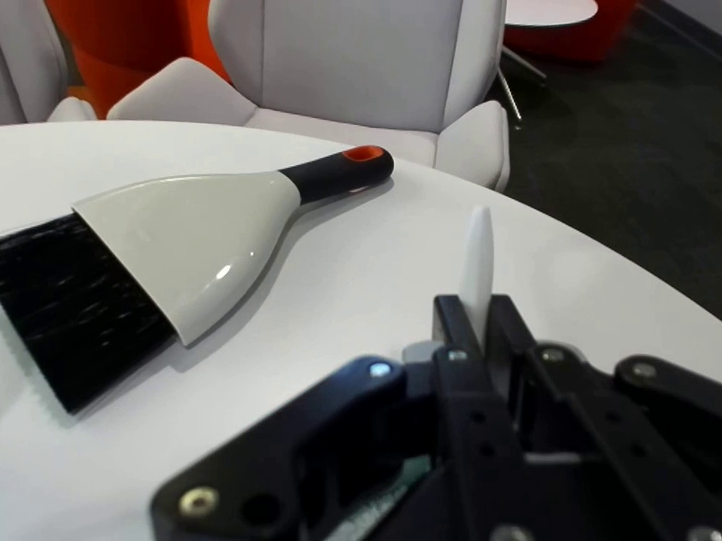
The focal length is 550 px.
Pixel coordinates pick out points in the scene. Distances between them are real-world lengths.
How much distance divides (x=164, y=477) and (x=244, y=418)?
0.046m

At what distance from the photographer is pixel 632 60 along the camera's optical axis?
2771 mm

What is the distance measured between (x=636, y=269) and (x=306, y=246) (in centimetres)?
23.1

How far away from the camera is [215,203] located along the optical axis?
14.37 inches

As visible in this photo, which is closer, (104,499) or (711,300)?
(104,499)

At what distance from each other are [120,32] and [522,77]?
6.082ft

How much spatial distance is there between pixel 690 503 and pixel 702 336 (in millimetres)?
315

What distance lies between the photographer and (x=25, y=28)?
0.908 meters

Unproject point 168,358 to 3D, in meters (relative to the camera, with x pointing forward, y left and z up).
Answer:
(0.308, 0.107, -0.049)

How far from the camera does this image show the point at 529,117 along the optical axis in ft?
7.320

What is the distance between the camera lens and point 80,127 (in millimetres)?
483

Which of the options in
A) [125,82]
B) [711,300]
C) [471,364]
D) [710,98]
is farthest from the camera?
[710,98]

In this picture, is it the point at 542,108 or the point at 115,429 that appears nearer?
the point at 115,429

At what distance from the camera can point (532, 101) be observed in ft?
7.676

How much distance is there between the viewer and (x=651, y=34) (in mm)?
3086

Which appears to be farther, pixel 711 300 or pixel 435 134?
pixel 711 300

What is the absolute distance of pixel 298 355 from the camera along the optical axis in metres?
0.315

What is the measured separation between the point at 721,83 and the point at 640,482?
3.197 metres

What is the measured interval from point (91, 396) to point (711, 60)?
3.426 meters

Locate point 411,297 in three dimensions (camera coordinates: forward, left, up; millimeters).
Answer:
(355, -32, -17)

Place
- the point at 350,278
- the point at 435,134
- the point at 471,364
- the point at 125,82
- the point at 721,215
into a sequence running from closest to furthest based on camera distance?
the point at 471,364 < the point at 350,278 < the point at 435,134 < the point at 125,82 < the point at 721,215

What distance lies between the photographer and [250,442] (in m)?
0.097

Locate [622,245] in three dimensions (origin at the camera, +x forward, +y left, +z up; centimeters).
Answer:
(164.5, -78.5, 7.6)
